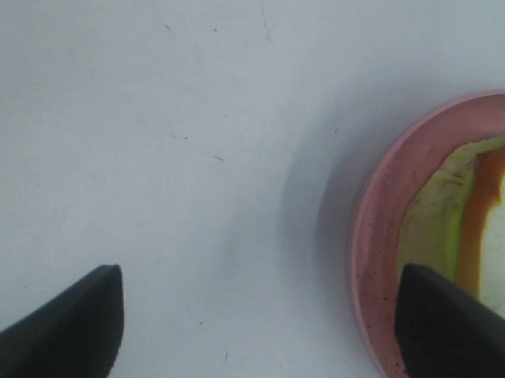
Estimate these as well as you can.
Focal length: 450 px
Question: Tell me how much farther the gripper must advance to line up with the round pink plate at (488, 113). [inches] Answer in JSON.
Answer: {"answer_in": 6.5}

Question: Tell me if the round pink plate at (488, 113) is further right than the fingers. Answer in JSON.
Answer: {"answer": true}

